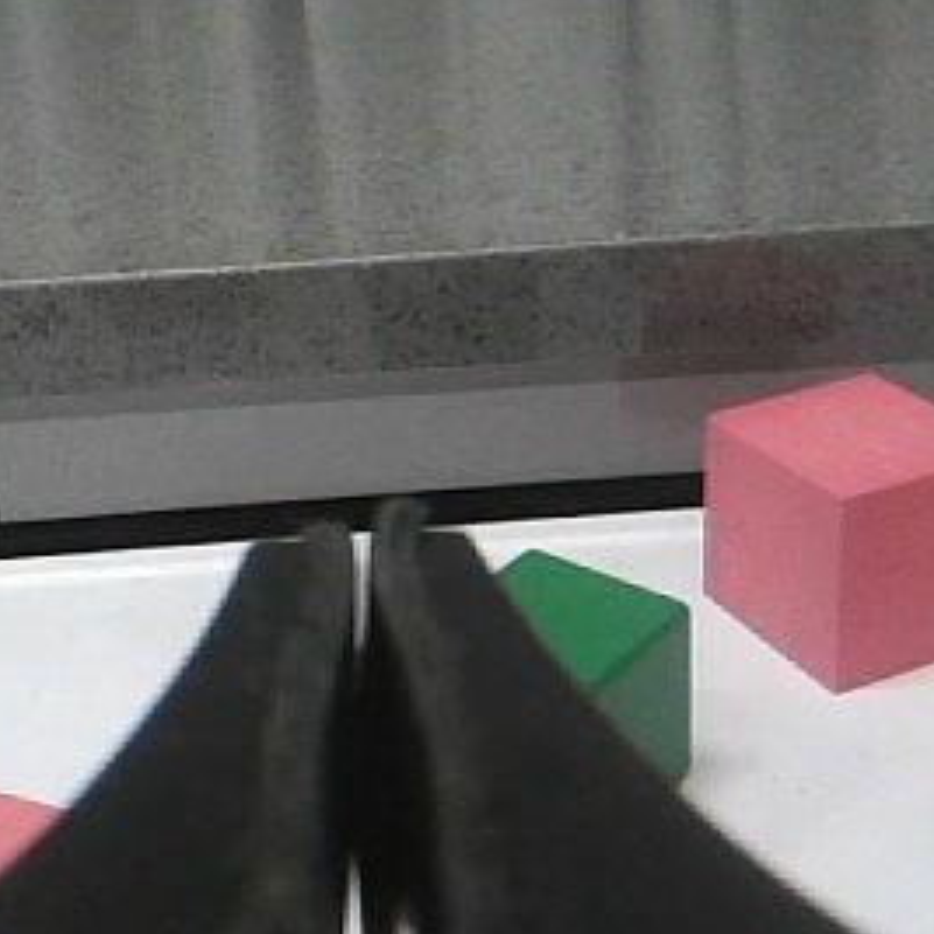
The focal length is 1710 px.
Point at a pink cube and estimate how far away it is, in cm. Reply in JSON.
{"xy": [855, 498], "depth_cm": 44.8}
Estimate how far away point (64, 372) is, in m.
0.540
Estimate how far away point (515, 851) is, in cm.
7.6
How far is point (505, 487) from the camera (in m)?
0.571
